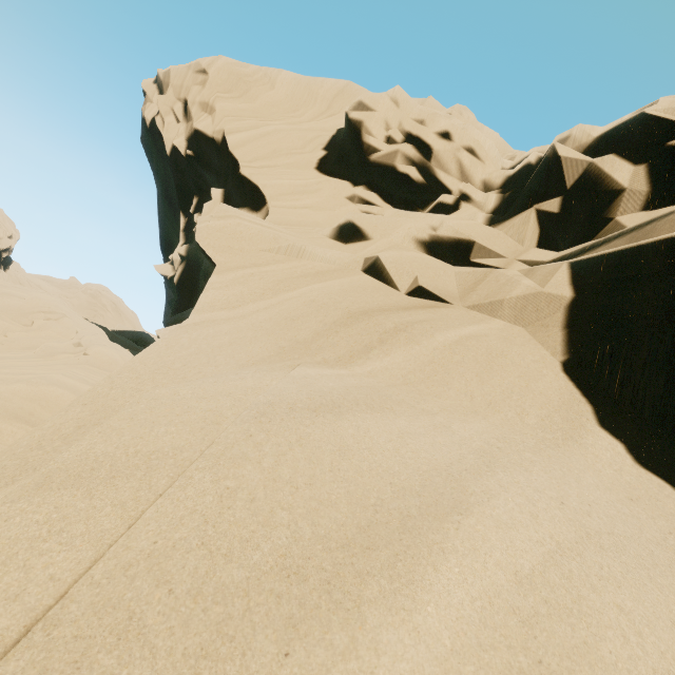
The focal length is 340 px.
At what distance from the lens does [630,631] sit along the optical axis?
936mm

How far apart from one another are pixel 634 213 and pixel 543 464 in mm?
4222

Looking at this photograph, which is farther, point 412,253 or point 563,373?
point 412,253

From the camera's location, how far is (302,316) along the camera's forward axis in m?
3.19

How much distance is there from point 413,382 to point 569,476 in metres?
0.96

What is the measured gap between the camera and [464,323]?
308 cm

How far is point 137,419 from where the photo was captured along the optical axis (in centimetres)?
141

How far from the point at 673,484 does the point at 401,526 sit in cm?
157

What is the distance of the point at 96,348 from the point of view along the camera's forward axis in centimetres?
1306

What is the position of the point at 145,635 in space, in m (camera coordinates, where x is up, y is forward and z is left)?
(-0.58, 0.66, 0.38)

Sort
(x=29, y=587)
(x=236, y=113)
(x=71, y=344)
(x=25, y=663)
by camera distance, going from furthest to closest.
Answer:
(x=236, y=113) → (x=71, y=344) → (x=29, y=587) → (x=25, y=663)

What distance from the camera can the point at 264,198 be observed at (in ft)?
30.9

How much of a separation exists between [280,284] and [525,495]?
3.35 meters

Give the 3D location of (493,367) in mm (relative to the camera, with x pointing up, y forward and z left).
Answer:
(-212, 2377, -1096)

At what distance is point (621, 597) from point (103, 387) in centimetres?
268

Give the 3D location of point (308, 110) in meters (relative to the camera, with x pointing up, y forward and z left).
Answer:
(11.10, 16.48, 1.42)

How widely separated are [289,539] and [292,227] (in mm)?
7055

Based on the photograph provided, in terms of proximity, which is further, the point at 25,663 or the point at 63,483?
the point at 63,483

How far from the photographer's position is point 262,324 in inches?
123

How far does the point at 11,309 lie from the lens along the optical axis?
54.6ft

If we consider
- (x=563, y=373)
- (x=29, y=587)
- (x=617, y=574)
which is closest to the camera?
(x=29, y=587)

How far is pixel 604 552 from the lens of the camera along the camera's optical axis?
46.3 inches

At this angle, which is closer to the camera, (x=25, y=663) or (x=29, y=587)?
(x=25, y=663)
